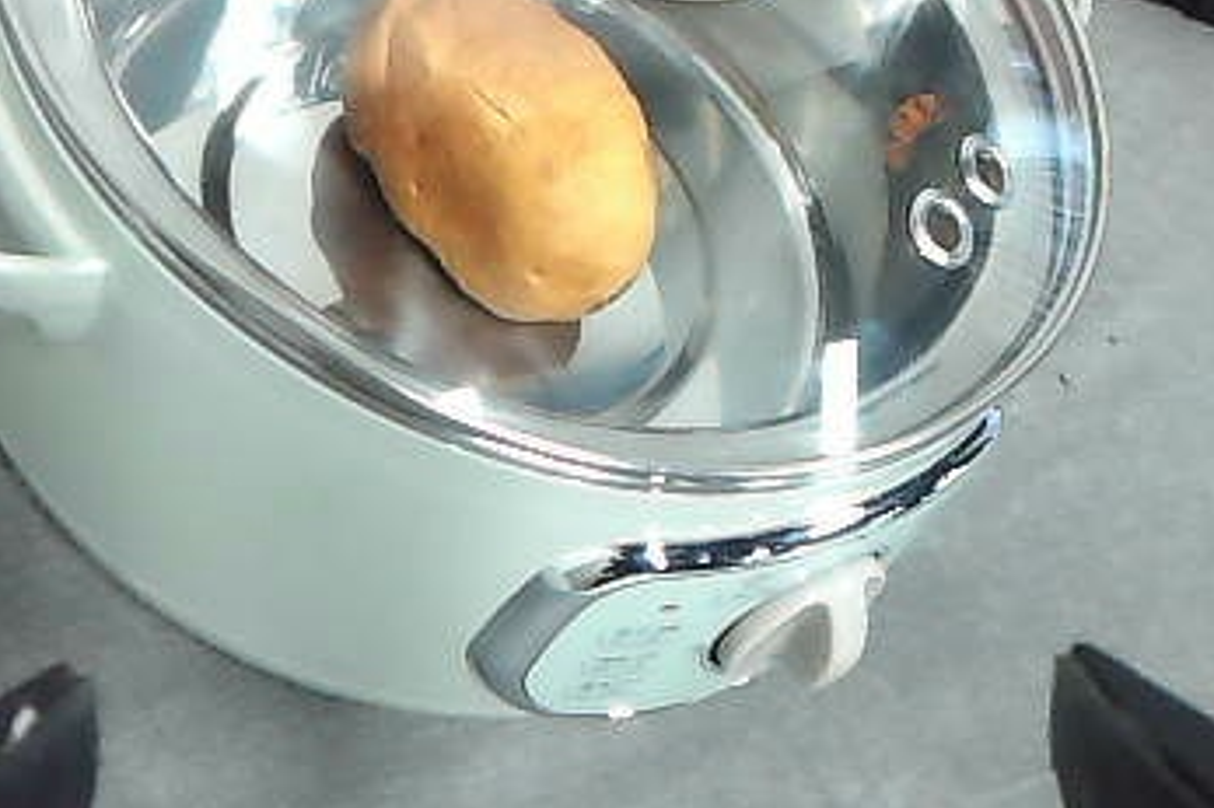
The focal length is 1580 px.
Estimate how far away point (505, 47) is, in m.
0.363
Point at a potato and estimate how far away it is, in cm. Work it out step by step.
Location: (495, 124)
Edges: (380, 5), (632, 276)
Size in pixels = sqrt((632 - 380)^2 + (276 - 5)^2) = 370 px
Real size ≈ 8.6 cm
Depth = focal length * real size / size in pixels = 1580 * 8.6 / 370 = 36.7 cm
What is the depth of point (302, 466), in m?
0.280
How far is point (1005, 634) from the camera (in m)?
0.455
